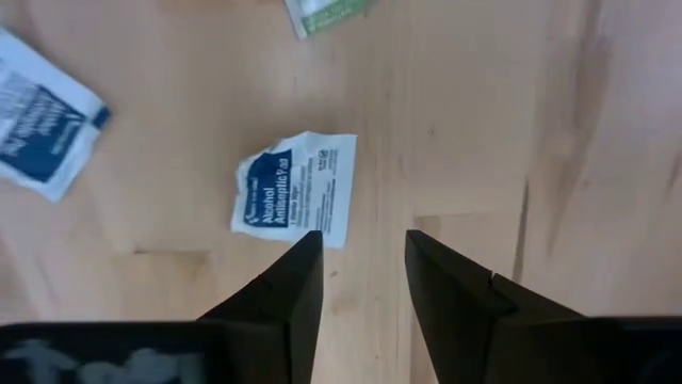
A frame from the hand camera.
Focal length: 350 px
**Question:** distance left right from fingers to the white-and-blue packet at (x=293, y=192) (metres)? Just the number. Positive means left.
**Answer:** 0.029

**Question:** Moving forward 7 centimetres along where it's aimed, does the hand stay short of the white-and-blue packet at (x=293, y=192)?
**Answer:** no

